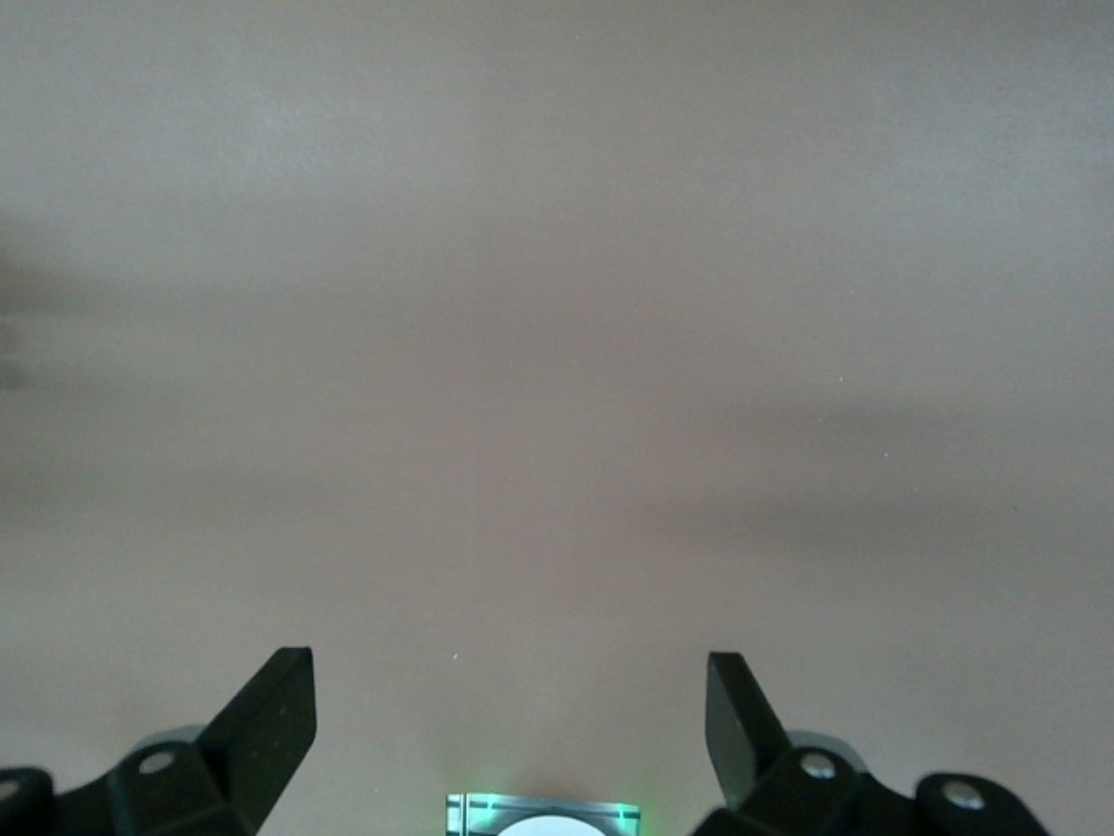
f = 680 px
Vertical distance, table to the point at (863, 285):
0 centimeters.
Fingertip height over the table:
41 centimeters.
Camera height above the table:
55 centimeters.
